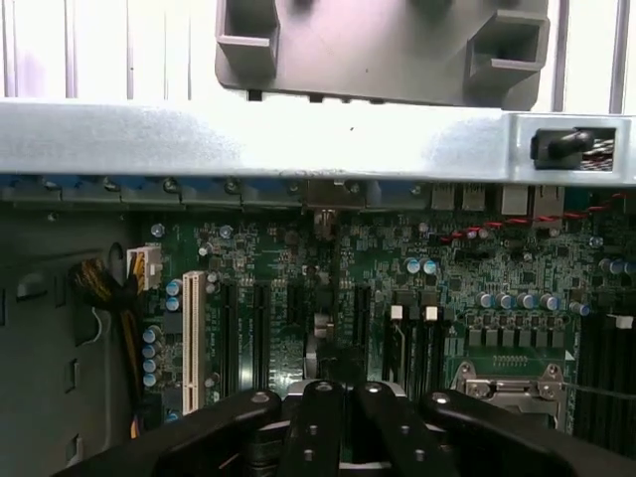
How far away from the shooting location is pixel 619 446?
24.7 cm

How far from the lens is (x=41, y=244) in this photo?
0.161 m

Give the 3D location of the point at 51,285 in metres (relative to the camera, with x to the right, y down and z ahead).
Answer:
(-0.115, 0.018, 0.168)

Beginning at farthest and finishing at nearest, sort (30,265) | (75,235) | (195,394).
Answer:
(195,394), (75,235), (30,265)

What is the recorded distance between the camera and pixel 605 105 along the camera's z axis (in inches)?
10.00

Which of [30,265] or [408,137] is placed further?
[30,265]

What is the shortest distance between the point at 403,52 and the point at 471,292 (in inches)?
6.19

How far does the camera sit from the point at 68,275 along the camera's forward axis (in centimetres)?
17.8

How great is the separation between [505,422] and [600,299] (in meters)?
0.200

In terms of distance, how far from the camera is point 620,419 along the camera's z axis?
0.246 meters

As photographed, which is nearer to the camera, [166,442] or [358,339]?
[166,442]

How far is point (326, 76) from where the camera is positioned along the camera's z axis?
0.247m

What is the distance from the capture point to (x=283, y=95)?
9.91 inches

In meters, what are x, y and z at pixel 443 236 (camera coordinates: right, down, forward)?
(0.077, -0.005, 0.236)

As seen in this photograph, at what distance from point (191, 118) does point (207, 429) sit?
70 mm

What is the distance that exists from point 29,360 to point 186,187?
0.102 metres

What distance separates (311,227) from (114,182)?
0.135 metres

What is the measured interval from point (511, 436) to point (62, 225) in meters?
0.188

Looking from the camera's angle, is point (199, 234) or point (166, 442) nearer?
point (166, 442)

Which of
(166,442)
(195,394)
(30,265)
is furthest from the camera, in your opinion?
(195,394)

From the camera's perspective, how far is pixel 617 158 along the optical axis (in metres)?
0.090

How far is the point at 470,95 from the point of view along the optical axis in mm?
249

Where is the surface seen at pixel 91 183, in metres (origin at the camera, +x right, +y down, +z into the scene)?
(-0.074, -0.020, 0.127)
